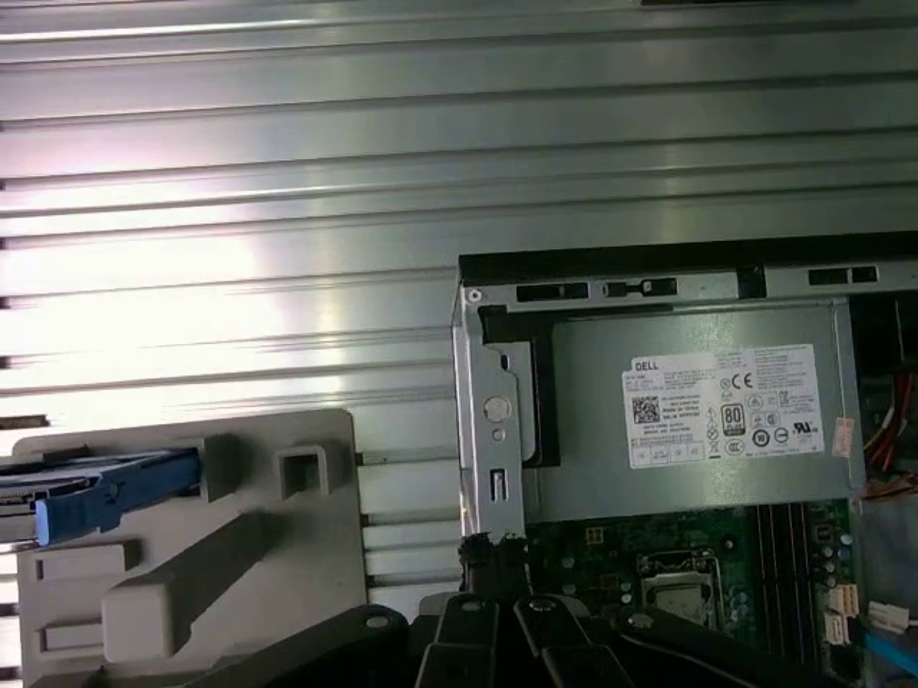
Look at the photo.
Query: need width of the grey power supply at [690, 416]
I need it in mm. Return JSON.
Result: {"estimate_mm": 78}
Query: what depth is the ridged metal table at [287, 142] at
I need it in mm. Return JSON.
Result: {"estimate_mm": 381}
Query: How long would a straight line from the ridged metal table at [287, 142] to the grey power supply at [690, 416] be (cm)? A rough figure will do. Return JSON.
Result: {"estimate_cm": 31}
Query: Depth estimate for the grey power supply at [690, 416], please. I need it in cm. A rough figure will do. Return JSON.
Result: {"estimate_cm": 22}
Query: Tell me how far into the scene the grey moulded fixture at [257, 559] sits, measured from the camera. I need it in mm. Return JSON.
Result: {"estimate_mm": 349}
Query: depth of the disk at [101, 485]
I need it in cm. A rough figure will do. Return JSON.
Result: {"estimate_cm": 23}
